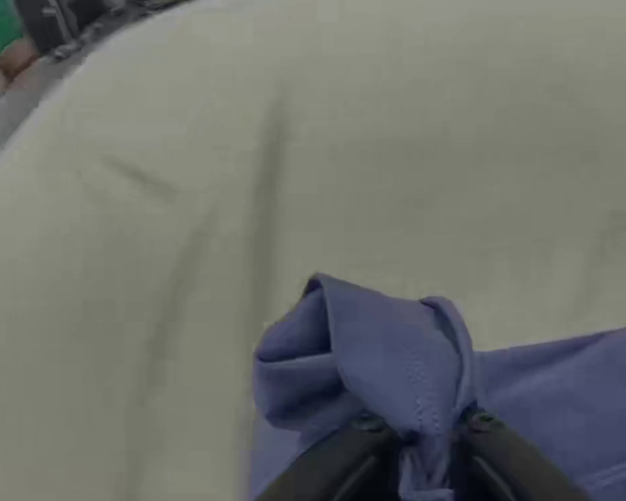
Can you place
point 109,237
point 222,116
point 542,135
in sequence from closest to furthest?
1. point 542,135
2. point 109,237
3. point 222,116

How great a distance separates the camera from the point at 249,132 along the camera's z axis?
1.390ft

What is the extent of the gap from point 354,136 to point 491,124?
5.36 inches

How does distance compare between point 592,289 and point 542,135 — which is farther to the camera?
point 542,135

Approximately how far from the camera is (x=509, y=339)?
0.681 feet

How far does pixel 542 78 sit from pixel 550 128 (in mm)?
104

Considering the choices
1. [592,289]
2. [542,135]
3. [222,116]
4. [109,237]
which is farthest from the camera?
[222,116]

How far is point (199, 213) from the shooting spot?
362mm

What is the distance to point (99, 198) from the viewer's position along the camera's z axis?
17.41 inches

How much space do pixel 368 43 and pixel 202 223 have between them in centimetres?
35.6

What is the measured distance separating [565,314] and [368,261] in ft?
0.469

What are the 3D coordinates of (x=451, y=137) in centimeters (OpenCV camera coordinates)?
(12.6, -10.7, 32.9)

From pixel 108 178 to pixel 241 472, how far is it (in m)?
0.405

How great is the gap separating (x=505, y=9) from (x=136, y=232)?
635 millimetres

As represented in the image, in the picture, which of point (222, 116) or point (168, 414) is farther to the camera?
point (222, 116)

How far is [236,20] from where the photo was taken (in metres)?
0.743

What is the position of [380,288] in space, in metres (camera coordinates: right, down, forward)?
(0.045, 0.026, 0.258)

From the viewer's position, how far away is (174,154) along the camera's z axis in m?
0.442

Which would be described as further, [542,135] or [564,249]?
[542,135]

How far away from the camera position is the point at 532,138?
301 millimetres

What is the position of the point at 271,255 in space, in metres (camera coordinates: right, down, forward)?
(-0.033, 0.004, 0.304)

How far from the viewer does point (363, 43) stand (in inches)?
19.71

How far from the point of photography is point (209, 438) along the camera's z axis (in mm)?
231
